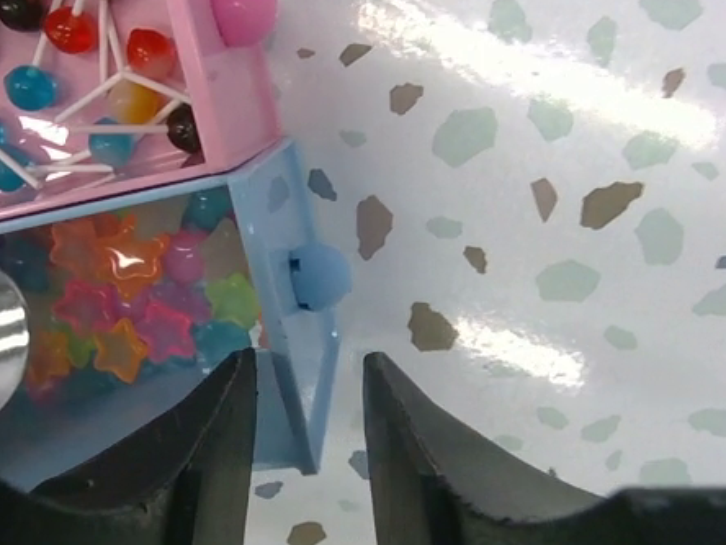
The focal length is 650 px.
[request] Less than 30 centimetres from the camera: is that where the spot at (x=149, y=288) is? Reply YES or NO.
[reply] YES.
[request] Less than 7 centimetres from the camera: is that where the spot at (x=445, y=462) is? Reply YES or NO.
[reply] NO.
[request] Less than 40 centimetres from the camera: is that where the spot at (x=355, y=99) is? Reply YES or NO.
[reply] YES.
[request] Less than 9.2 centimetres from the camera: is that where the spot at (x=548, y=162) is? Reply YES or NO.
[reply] NO.
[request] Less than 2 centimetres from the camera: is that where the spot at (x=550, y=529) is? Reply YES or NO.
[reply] NO.
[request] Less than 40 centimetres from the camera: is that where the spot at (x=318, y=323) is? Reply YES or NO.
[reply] YES.
